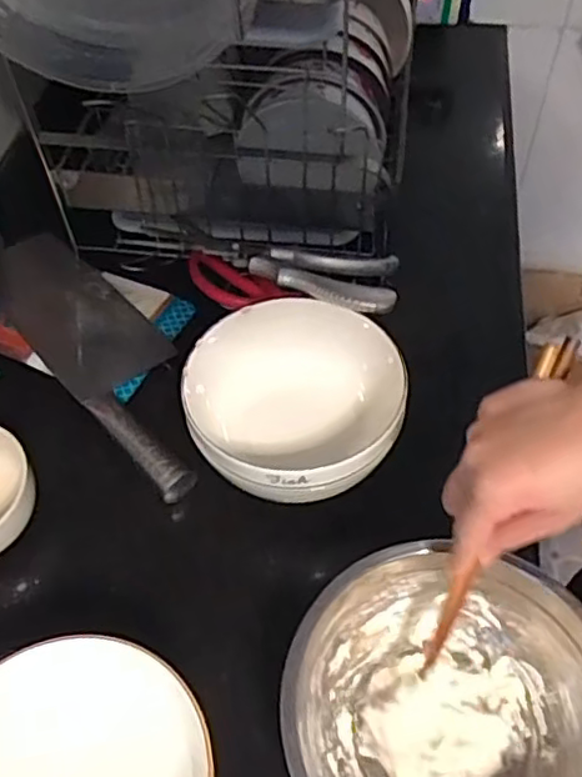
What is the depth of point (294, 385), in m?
0.486
